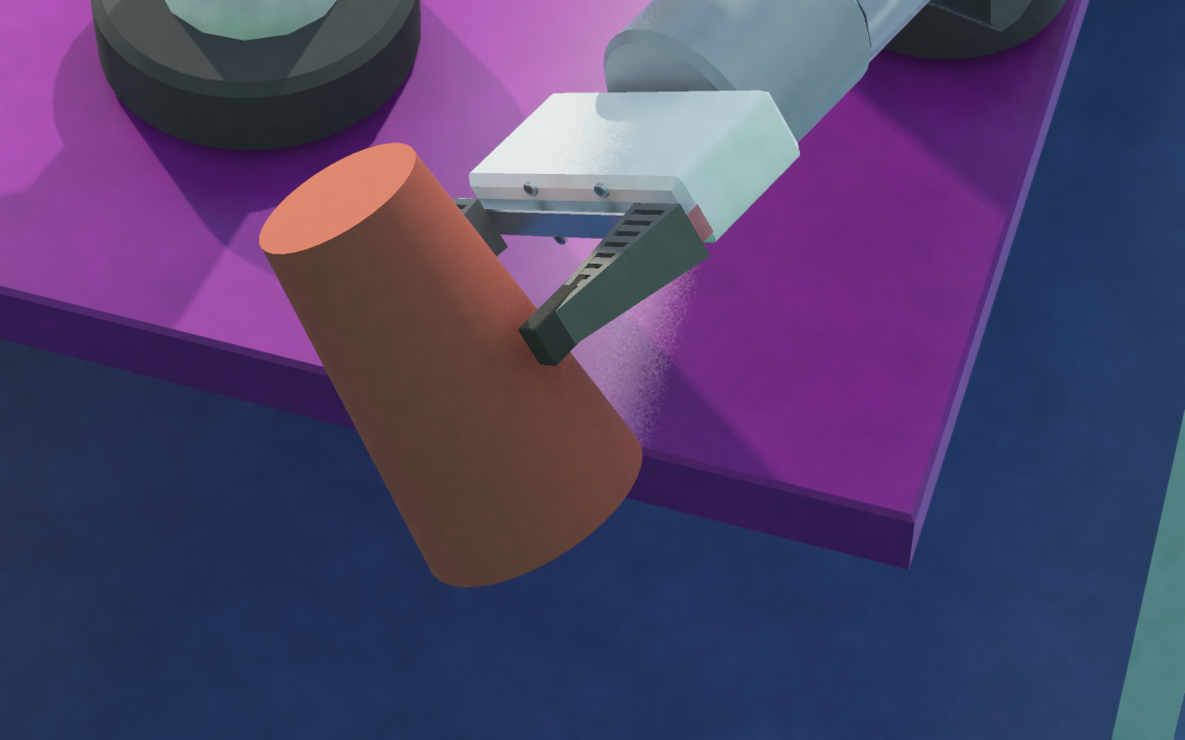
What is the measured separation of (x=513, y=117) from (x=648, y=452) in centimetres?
16.0

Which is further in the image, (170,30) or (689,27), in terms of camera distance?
(170,30)

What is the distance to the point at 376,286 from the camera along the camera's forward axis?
945mm

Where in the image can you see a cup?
(446, 371)

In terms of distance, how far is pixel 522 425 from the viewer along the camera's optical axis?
0.97 meters

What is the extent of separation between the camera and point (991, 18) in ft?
3.53

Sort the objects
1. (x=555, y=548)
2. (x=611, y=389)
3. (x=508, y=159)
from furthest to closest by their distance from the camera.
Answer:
1. (x=611, y=389)
2. (x=508, y=159)
3. (x=555, y=548)

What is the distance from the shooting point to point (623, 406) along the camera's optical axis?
1158mm

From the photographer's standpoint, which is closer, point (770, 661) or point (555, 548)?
point (555, 548)

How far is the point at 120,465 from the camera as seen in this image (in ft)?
6.69

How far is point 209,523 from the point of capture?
2013 millimetres

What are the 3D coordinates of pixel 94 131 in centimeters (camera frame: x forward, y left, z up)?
(123.7, 18.0, 8.6)

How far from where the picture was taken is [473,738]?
1.92 meters

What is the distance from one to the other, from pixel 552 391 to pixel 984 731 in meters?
1.00

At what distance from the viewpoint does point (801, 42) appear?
1025mm

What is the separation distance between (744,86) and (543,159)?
0.07m

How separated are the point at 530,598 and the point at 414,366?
103.4 centimetres

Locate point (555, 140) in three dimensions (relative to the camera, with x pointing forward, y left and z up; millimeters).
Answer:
(1037, 11, 70)
